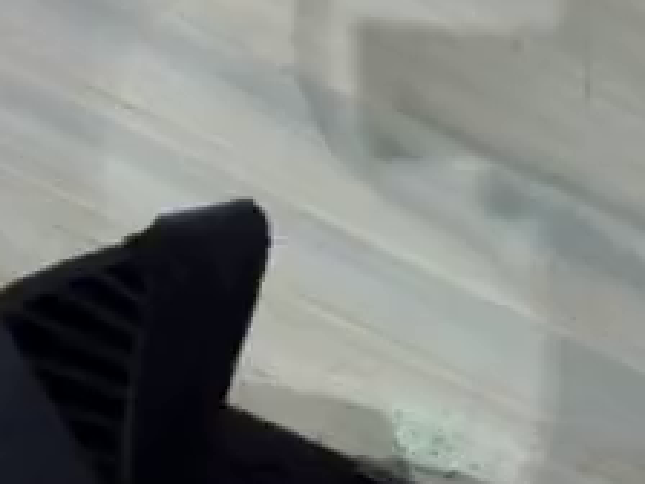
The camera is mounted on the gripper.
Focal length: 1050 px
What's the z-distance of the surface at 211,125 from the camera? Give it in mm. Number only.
430
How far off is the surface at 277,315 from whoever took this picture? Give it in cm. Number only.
46.0
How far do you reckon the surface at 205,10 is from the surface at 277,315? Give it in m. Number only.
0.132
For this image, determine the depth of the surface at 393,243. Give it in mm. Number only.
441
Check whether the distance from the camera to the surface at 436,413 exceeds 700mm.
No
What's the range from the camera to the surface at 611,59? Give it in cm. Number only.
39.7
